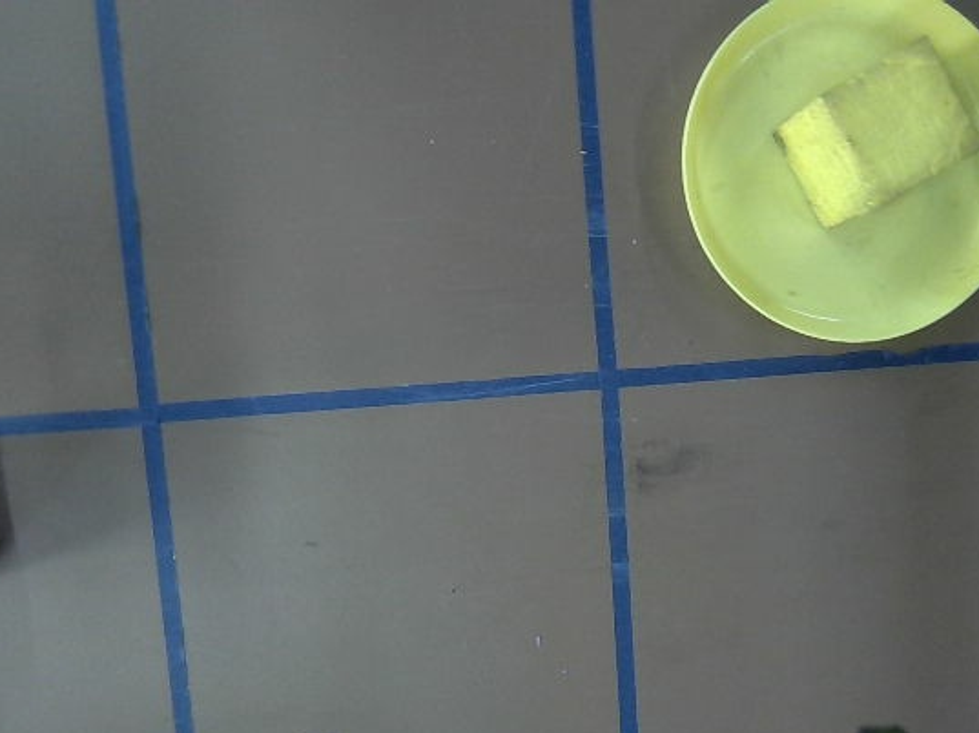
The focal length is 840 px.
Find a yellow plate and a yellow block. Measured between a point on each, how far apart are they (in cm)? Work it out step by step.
Yellow plate: pixel (875, 278), depth ~ 45.6 cm
Yellow block: pixel (892, 126), depth ~ 39.0 cm
Difference across the image ~ 6.1 cm
Depth difference = 45.6 - 39.0 = 6.6 cm
Straight-line distance = sqrt(difference across the image**2 + depth difference**2) = sqrt(6.1**2 + 6.6**2) = 9.0 cm
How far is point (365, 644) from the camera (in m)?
0.46
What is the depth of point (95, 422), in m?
0.44
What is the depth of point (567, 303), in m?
0.45
